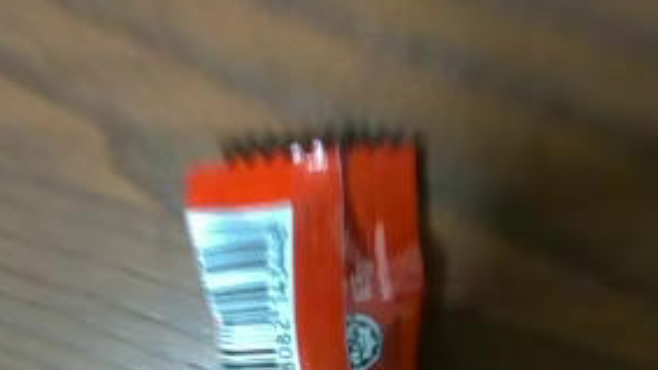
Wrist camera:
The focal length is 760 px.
Q: What's the 3D distance the spot at pixel 73,319 to the spot at pixel 373,233 in cm?
A: 5.4 cm
Q: How far is the spot at pixel 654,96 away from the spot at pixel 247,212 in cm?
A: 5.9 cm
Q: Check whether the distance from the camera to the spot at pixel 656,317 exceeds 20 cm. (Y/N)
A: N
Q: Estimate the distance from the camera to the spot at pixel 73,319. Give it in cm.
A: 12.4 cm
Q: How far from the camera would you say the spot at pixel 215,236 is in cm?
A: 11.4 cm
